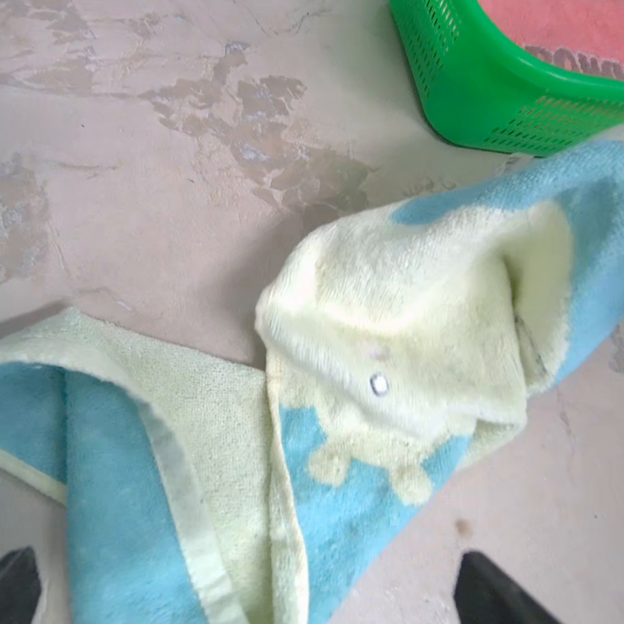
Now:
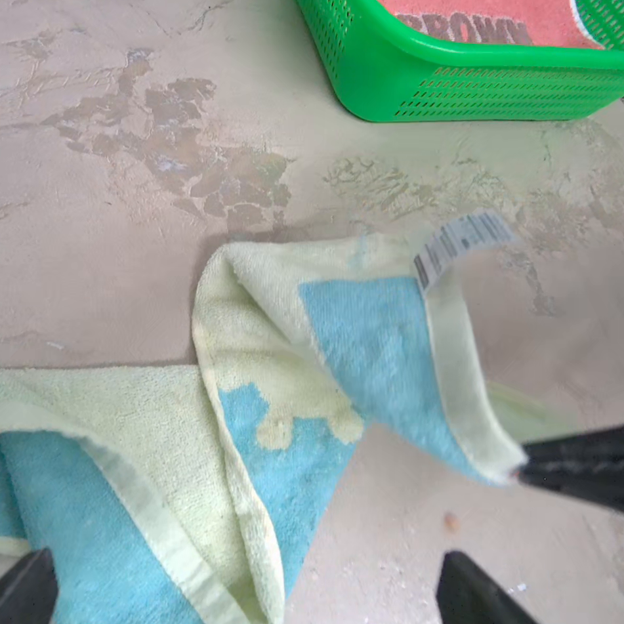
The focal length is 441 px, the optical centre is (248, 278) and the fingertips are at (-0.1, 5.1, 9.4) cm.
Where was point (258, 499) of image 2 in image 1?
[298, 528]
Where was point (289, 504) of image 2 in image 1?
[327, 548]
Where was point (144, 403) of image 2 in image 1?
[205, 392]
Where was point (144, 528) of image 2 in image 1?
[177, 516]
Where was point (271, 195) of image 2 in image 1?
[350, 199]
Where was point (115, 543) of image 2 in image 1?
[146, 521]
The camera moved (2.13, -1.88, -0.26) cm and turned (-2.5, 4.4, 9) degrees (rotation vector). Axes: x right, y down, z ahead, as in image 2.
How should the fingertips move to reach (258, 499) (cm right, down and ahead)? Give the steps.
In image 1: (298, 528)
Lens distortion: small
With the camera's turn undone = (298, 528) rotated by (2.5, -4.4, -9) degrees = (299, 493)
Shift in x = 299 - 258 = 41 px
Pixels from centre = 299 - 248 = 51 px
Depth = (focal length * move right - pixels from centre * move ahead) / shift = (441 * 2.13 - 51 * (-0.26)) / 41 = (939.33 - (-13.26)) / 41 = 952.59 / 41 = 23.2 cm
Right of the camera ~ 0.5 cm
Down from the camera ~ 10.9 cm
Offset = (right, down, depth) - fingertips = (0.5, 10.9, 23.2) - (-0.1, 5.1, 9.4) = (0.6, 5.8, 13.8) cm
Between the fingers? no
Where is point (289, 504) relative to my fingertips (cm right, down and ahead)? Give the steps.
In image 1: (327, 548)
Lens distortion: small
With the camera's turn undone = (327, 548) rotated by (2.5, -4.4, -9) degrees = (329, 506)
Shift in x = 329 - 289 = 40 px
Pixels from centre = 329 - 248 = 81 px
Depth = (focal length * move right - pixels from centre * move ahead) / shift = (441 * 2.13 - 81 * (-0.26)) / 40 = (939.33 - (-21.06)) / 40 = 960.39 / 40 = 24.0 cm
Right of the camera ~ 2.2 cm
Down from the camera ~ 11.5 cm
Offset = (right, down, depth) - fingertips = (2.2, 11.5, 24.0) - (-0.1, 5.1, 9.4) = (2.3, 6.4, 14.6) cm
Between the fingers? no
